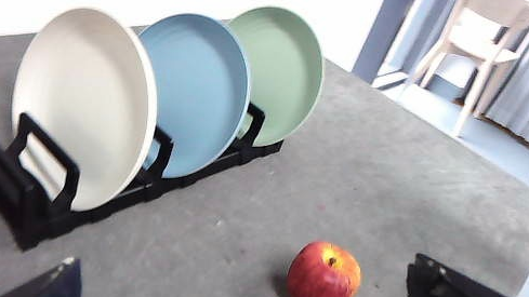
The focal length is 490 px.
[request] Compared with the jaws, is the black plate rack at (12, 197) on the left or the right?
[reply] Left.
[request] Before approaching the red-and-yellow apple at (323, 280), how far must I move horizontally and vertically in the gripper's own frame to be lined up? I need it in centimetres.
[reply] Right by 7.4 cm, then down by 19.2 cm.
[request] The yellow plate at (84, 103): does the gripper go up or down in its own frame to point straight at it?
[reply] Down.
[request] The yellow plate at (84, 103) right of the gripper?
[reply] No.
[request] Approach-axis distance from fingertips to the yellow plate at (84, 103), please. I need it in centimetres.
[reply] 40.8 cm.
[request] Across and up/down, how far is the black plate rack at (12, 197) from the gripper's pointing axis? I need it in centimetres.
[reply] Left by 22.1 cm, then down by 11.2 cm.
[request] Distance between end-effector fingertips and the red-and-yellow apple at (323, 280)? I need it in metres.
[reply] 0.359 m.
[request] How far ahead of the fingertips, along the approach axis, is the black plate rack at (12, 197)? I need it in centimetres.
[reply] 31.3 cm.
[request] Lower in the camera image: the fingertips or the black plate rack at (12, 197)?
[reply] The fingertips.
